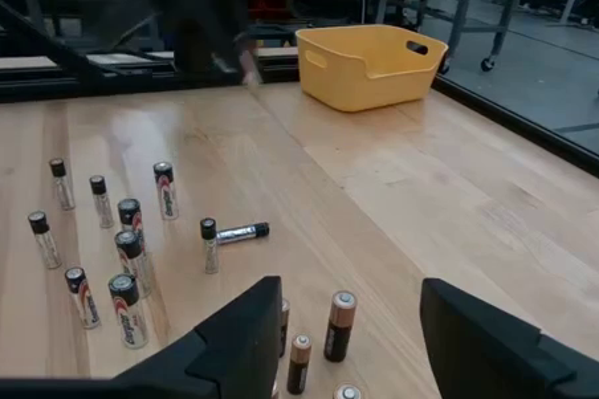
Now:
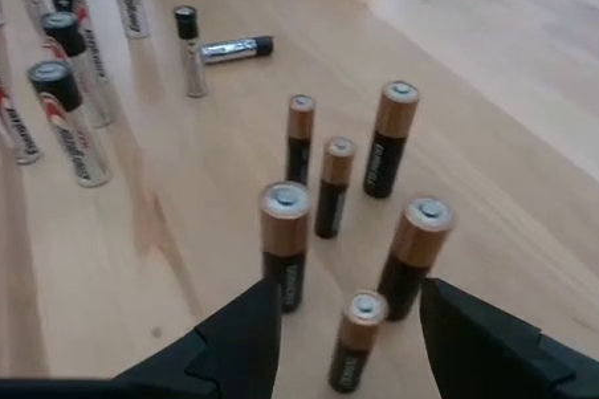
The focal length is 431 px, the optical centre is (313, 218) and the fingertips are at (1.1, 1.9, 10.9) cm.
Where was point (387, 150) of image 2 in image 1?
[338, 333]
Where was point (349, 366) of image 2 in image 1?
out of view
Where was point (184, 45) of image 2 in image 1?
[206, 243]
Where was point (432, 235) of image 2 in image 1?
out of view
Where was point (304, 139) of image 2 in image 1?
[283, 325]
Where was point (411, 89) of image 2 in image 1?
[351, 297]
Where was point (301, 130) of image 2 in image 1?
[280, 320]
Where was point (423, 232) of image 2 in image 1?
out of view
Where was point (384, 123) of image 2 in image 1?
[335, 319]
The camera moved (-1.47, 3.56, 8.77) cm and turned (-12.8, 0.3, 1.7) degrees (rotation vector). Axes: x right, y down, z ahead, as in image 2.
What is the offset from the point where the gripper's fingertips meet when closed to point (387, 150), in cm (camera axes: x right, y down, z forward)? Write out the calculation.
In image 1: (338, 333)
Lens distortion: small
Without the rotation = (338, 333) rotated by (12.8, -0.3, -1.7) degrees = (337, 233)
Parallax in y = 233 - 150 = 83 px
Pixels from centre = 233 - 218 = 15 px
Depth = (focal length × move down - pixels from centre × move ahead) / parallax = (431 × 3.56 - 15 × 8.77) / 83 = (1534.36 - 131.55) / 83 = 1402.81 / 83 = 16.9 cm
Right of the camera = (x - centre x) × depth / focal length = (387 - 313) × 16.9 / 431 = 2.9 cm
Down from the camera = (y - centre y) × depth / focal length = (150 - 218) × 16.9 / 431 = -2.7 cm
From the fingertips = (right, down, depth) - fingertips = (2.9, -2.7, 16.9) - (1.1, 1.9, 10.9) = (1.8, -4.6, 6.0) cm
Between the fingers? no
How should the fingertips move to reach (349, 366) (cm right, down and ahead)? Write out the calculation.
In image 1: out of view, so can't triangulate
Depth ≈ 11.7 cm
Right of the camera = (x - centre x) × depth / focal length = (349 - 313) × 11.7 / 431 = 1.0 cm
Down from the camera = (y - centre y) × depth / focal length = (366 - 218) × 11.7 / 431 = 4.0 cm
From the fingertips = (right, down, depth) - fingertips = (1.0, 4.0, 11.7) - (1.1, 1.9, 10.9) = (-0.1, 2.1, 0.8) cm
Between the fingers? no
